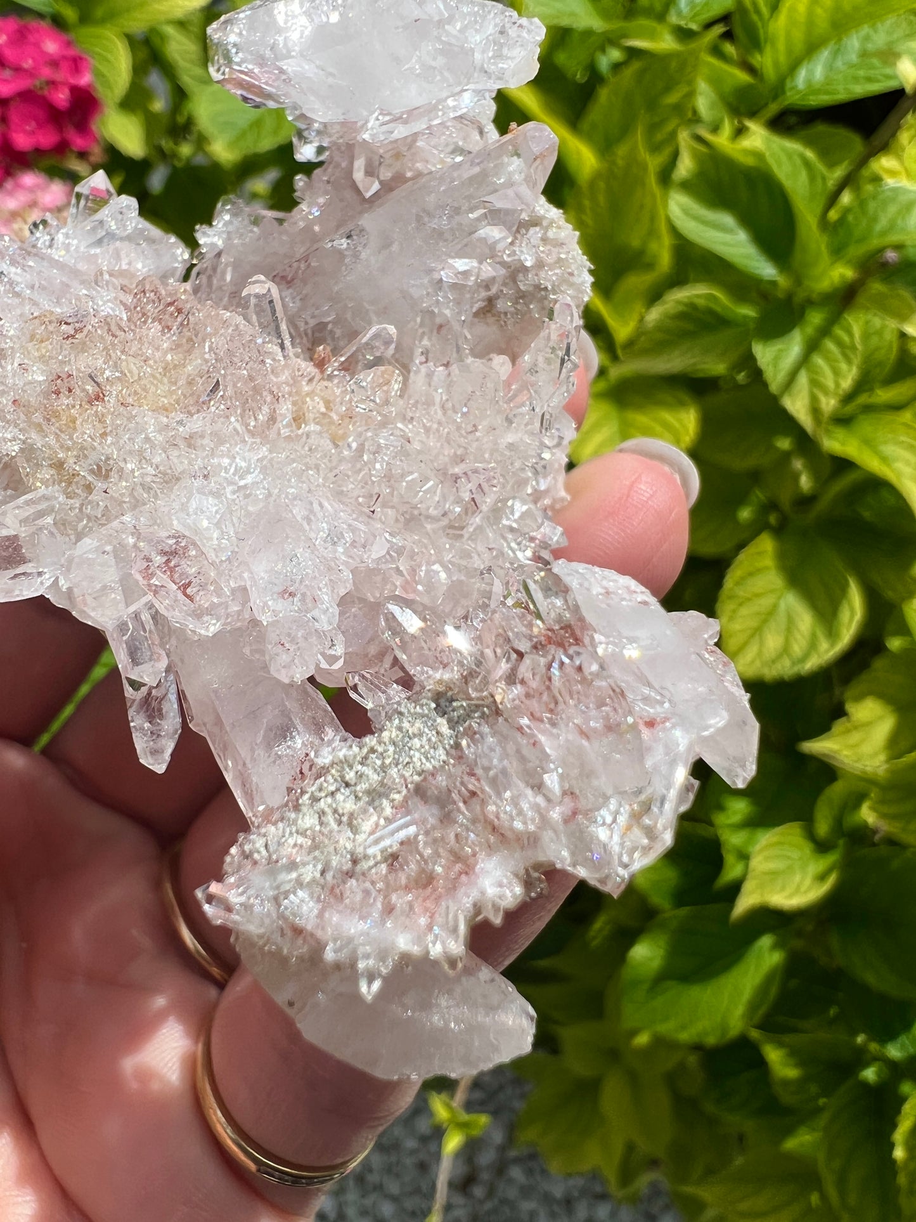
How far would I have to move to get from the gold ring seen at (x=250, y=1146) to the small quartz point seen at (x=154, y=719) in a straight line? Roughly is fine. Answer: About 51 millimeters
How far is the small quartz point seen at (x=154, y=719) from where the picture was taken? Roughly is fine. Answer: About 172 millimeters
Could you estimate how far the gold ring seen at (x=250, y=1146) is from the camera? Roughly is fine. Answer: About 180 millimeters
Looking at this photo, what's the depth of the point at (x=442, y=347)? Roughly is fine. Answer: About 186 millimeters
Find the distance between the point at (x=449, y=975) and the camera. Roughly is fine. Answer: About 163 millimeters
